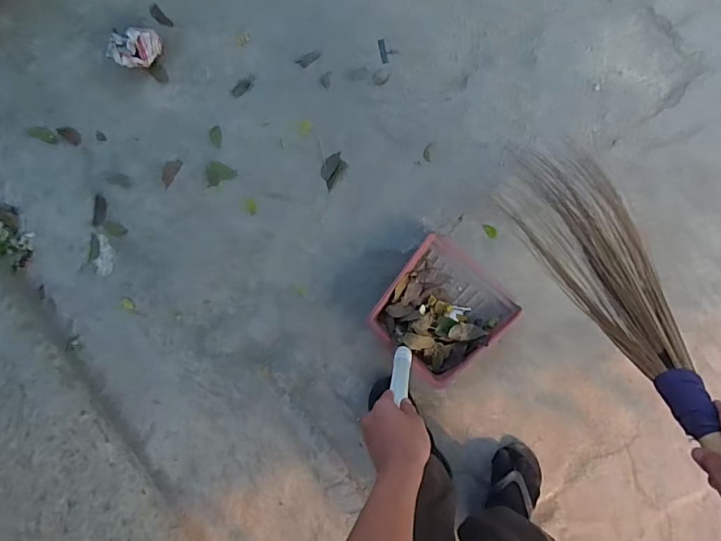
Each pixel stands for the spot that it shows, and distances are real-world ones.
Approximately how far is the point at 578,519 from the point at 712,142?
2.855 feet

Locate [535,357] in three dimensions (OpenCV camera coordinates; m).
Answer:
(0.396, 0.197, 1.043)

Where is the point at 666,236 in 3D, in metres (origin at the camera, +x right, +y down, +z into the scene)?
(0.669, -0.074, 1.008)

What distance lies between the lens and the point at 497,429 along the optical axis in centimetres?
105.5

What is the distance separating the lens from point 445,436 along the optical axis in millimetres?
1068

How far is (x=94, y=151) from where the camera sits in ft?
3.89

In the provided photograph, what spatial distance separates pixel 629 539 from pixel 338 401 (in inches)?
28.15

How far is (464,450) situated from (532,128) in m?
0.75

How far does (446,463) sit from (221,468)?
55.1cm

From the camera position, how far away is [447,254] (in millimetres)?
1057

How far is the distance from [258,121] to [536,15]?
2.241 ft

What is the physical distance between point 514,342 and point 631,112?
1.872ft

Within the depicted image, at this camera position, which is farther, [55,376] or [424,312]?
[55,376]

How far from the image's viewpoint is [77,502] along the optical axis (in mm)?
1129

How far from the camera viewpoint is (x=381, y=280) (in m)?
1.09

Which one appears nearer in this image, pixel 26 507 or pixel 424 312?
pixel 424 312

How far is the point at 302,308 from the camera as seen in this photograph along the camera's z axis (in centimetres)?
111.5

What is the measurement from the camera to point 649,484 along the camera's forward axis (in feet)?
3.34

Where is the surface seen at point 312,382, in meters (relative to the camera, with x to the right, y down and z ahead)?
(-0.115, 0.269, 1.106)

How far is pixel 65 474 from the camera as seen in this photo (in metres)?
1.12

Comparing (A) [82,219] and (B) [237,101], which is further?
(A) [82,219]
